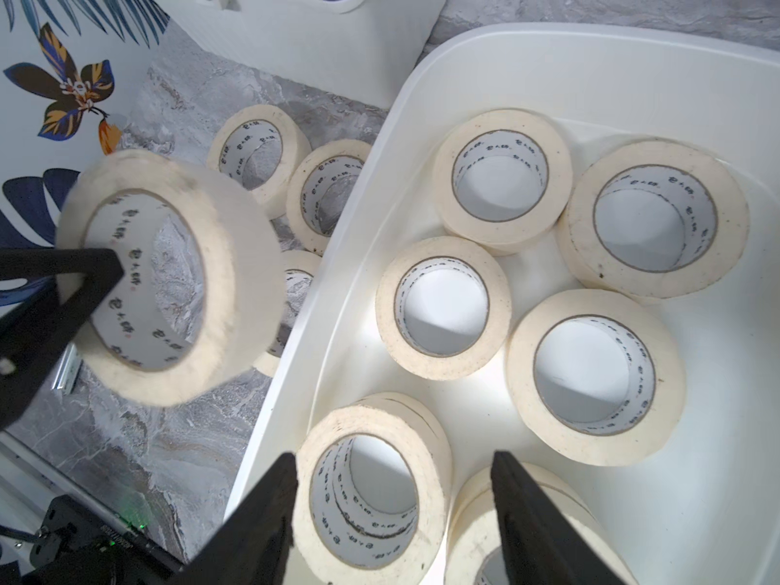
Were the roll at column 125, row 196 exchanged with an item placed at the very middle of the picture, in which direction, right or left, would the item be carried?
left
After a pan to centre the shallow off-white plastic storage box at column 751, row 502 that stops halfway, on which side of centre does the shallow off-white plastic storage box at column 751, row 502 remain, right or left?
right
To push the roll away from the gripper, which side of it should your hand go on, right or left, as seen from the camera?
right
